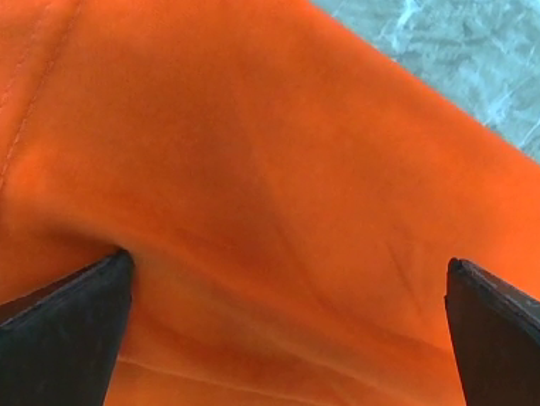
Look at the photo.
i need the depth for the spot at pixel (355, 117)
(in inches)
6.4
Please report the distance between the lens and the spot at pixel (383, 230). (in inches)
6.9
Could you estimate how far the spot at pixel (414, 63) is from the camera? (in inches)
6.5
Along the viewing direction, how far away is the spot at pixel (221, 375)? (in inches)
6.9
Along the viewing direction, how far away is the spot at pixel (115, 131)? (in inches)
5.7
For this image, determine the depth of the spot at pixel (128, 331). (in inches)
6.3
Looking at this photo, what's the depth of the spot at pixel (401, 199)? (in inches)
6.9
